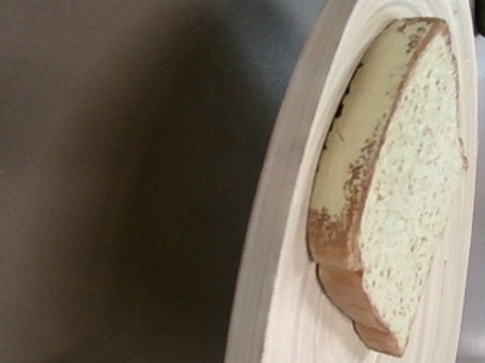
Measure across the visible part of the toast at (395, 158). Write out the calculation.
True size: about 10.8 cm
Opposite edges: (340, 310), (445, 21)
Size in pixels = sqrt((445 - 340)^2 + (310 - 21)^2) = 307 px
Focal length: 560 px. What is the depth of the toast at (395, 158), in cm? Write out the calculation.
Distance = focal length * true size / size in pixels = 560 * 10.8 / 307 = 19.7 cm
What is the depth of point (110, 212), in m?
0.184
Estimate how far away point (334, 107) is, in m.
0.172
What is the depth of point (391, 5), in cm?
18.0
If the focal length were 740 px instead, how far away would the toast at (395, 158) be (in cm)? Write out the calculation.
Distance = focal length * true size / size in pixels = 740 * 10.8 / 307 = 26.0 cm
